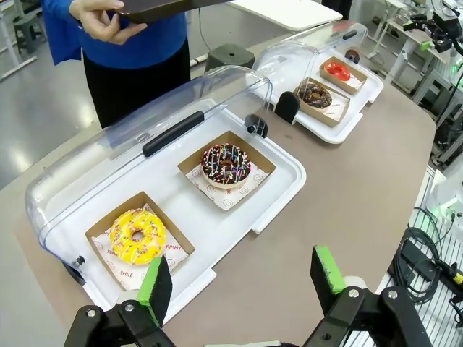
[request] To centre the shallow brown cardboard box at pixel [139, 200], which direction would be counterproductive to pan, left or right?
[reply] right
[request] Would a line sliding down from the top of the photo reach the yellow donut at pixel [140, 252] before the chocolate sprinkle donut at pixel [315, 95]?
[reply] no
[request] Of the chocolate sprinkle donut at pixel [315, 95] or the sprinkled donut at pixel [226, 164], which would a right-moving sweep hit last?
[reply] the chocolate sprinkle donut
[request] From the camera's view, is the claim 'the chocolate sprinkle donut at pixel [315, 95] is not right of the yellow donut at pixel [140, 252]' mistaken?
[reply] yes
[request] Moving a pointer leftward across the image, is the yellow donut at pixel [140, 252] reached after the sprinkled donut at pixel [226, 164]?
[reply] yes
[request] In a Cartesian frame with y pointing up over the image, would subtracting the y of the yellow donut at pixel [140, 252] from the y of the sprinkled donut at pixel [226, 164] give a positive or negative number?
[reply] positive
